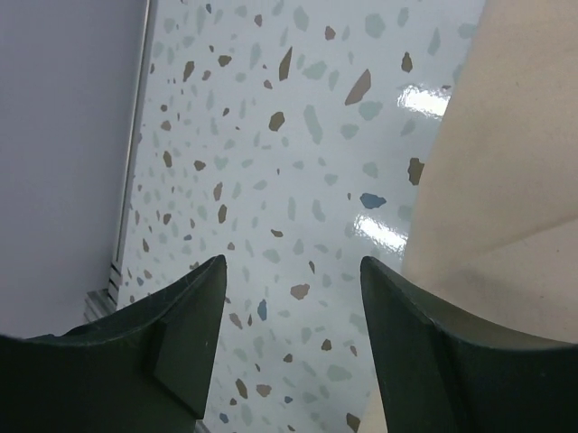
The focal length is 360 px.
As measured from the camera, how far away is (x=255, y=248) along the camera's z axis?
33.3cm

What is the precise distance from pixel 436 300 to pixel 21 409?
0.291 ft

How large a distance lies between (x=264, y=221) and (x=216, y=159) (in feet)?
0.286

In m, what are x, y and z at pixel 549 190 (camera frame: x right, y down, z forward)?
(0.133, -0.016, 0.184)

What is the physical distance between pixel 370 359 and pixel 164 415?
21.2cm

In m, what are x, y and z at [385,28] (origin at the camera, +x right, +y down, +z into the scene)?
(0.058, -0.128, 0.232)

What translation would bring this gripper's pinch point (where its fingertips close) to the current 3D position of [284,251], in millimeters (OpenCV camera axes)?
(-8, 7, 160)

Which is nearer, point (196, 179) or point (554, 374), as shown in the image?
point (554, 374)

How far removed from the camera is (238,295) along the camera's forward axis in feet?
1.164

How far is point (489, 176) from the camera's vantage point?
20.2cm

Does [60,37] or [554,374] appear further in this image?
[60,37]

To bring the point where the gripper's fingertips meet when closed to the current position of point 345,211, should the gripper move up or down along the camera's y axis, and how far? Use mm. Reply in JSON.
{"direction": "up", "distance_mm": 26}

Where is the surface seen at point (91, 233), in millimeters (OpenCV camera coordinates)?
(-322, 17, 555)

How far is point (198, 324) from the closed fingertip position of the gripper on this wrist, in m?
0.053

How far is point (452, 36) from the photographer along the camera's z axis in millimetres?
206

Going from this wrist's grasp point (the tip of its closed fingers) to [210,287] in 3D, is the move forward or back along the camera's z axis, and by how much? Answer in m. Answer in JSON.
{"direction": "back", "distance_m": 0.027}

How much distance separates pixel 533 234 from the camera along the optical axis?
0.191 metres

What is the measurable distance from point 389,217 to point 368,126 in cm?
6.5

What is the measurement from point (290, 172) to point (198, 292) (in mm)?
201

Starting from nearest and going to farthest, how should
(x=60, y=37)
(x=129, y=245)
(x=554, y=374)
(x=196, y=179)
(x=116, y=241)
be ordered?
1. (x=554, y=374)
2. (x=196, y=179)
3. (x=60, y=37)
4. (x=129, y=245)
5. (x=116, y=241)

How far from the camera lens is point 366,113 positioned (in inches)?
9.71

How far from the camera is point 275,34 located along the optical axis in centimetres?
29.1

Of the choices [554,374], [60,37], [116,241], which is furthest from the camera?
[116,241]

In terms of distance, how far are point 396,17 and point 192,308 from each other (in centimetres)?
22.1

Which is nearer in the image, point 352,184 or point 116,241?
point 352,184

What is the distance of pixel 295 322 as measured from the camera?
310 millimetres

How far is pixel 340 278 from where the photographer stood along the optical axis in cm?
27.6
